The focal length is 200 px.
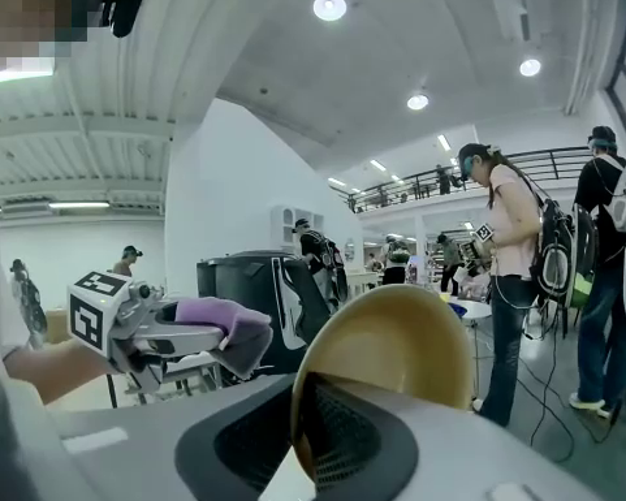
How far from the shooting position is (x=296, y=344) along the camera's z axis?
1.496 metres

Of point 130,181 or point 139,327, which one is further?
point 130,181

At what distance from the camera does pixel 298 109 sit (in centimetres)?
532.4

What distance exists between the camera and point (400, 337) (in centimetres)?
12.0

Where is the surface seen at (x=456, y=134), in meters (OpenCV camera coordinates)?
(4.660, -3.906, 5.327)

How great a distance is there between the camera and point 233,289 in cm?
133.3

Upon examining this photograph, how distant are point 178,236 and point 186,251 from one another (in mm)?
147

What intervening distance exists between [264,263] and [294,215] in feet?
6.149

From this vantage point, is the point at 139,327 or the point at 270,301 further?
the point at 270,301

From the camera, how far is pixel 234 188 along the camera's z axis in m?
2.545

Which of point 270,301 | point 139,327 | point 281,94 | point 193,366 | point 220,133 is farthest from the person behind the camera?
point 281,94

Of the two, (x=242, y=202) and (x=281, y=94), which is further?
(x=281, y=94)

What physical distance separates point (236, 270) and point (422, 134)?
714.6 cm

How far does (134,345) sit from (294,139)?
741.1 cm

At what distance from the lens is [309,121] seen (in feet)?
19.195

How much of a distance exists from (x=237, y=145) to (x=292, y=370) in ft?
9.761

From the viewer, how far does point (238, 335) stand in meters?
0.196

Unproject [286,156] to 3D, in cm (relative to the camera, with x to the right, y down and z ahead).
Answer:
(-44.7, -167.1, 336.6)

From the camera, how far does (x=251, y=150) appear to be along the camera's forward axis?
2836 millimetres

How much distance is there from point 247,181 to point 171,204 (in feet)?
4.737

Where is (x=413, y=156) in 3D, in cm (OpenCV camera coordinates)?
(371.8, -355.7, 673.7)

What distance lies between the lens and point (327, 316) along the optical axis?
109.8 cm

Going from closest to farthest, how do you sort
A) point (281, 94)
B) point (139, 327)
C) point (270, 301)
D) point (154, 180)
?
point (139, 327), point (270, 301), point (154, 180), point (281, 94)
